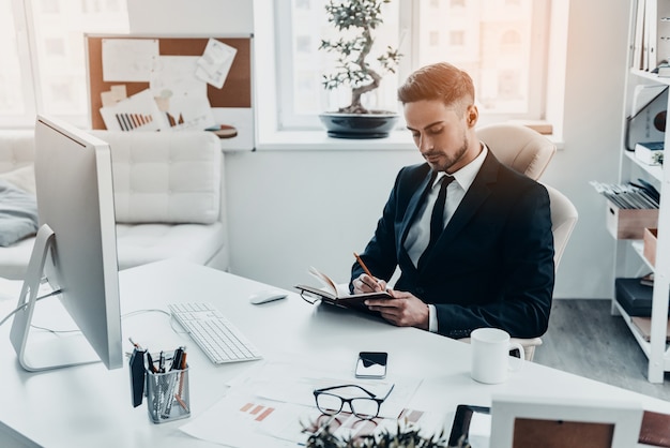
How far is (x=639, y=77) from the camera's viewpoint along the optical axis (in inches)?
136

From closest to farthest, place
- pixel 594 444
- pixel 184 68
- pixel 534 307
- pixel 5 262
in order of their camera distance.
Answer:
pixel 594 444
pixel 534 307
pixel 5 262
pixel 184 68

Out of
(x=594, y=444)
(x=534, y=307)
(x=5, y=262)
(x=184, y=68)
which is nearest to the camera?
(x=594, y=444)

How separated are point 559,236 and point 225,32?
2.13m

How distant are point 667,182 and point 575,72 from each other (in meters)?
0.95

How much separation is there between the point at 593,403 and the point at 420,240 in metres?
1.24

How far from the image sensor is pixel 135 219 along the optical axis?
141 inches

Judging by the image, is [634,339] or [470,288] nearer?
[470,288]

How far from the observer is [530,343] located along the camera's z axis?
1927 millimetres

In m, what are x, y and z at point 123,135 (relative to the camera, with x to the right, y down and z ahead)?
(-0.97, -0.40, 3.63)

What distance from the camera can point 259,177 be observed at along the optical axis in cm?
376

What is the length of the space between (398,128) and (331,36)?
1.86 ft

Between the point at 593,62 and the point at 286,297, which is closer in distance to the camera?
the point at 286,297

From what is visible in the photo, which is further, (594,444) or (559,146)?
(559,146)

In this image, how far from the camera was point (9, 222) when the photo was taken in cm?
330

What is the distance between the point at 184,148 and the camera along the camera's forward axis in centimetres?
359

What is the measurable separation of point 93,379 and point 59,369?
10 cm

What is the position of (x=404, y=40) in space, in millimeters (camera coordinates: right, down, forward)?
(341, -905, 3908)

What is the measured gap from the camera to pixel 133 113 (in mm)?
3730

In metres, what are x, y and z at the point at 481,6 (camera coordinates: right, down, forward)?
(0.71, -1.06, 3.88)

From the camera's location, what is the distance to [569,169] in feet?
12.0

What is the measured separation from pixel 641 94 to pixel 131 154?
87.2 inches

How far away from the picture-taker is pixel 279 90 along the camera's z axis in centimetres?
403
